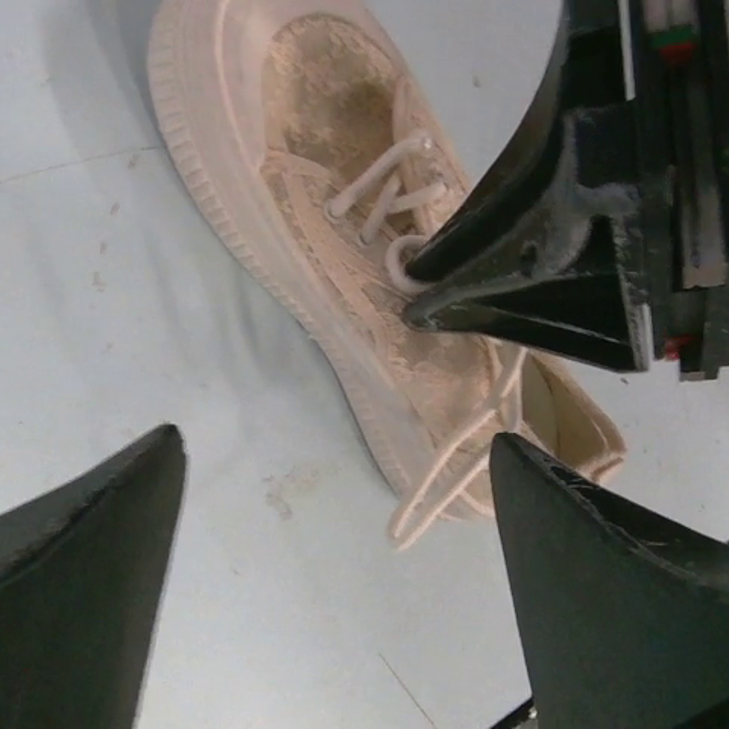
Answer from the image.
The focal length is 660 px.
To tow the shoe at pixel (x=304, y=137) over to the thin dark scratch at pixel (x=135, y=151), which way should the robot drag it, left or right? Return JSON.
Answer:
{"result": "left"}
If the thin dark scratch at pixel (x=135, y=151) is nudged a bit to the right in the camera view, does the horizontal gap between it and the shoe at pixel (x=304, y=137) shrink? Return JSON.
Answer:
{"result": "yes"}
